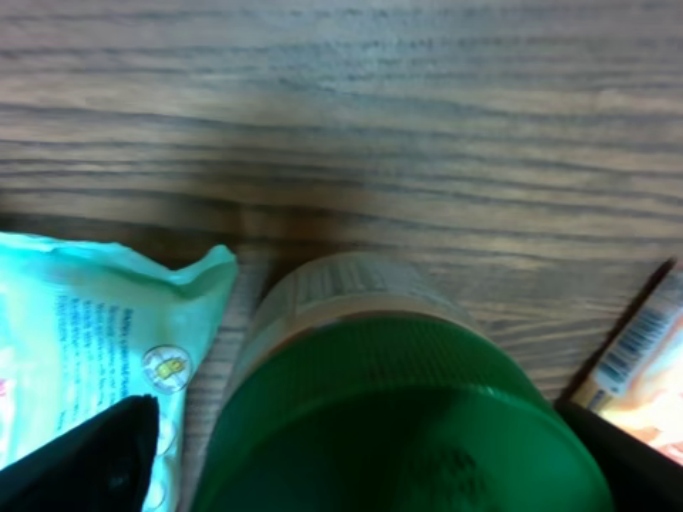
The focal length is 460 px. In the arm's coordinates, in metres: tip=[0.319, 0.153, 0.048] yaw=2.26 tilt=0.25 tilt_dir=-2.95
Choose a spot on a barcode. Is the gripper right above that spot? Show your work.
Barcode: at (645, 332)
Going straight down, the gripper lands at: (335, 331)
Offset right in the image ≈ 0.094 m
Offset up in the image ≈ 0.001 m
Image right, in the arm's axes = (cos(yaw), sin(yaw)) = (cos(2.26), sin(2.26)) = (-0.636, 0.772)
Image up, in the arm's axes = (-sin(yaw), cos(yaw)) = (-0.772, -0.636)
Move = offset right × image right + offset up × image up = 0.094 × (-0.636, 0.772) + 0.001 × (-0.772, -0.636) = (-0.061, 0.072) m
Target = tip + move = (0.319, 0.153) + (-0.061, 0.072) = (0.258, 0.225) m
Distance to move = √((-0.061)² + 0.072²) = 0.094 m
Lined up (within 0.02 m)? 0.094 ≥ 0.02, so no
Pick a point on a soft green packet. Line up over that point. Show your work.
Soft green packet: at (63, 326)
Going straight down, the gripper lands at: (335, 331)
Offset right in the image ≈ -0.068 m
Offset up in the image ≈ 0.013 m
Image right, in the arm's axes = (cos(yaw), sin(yaw)) = (cos(2.26), sin(2.26)) = (-0.636, 0.772)
Image up, in the arm's axes = (-sin(yaw), cos(yaw)) = (-0.772, -0.636)
Move = offset right × image right + offset up × image up = -0.068 × (-0.636, 0.772) + 0.013 × (-0.772, -0.636) = (0.033, -0.061) m
Target = tip + move = (0.319, 0.153) + (0.033, -0.061) = (0.352, 0.092) m
Distance to move = √(0.033² + (-0.061)²) = 0.069 m
Lined up to begin with (within 0.02 m)? 0.069 ≥ 0.02, so no
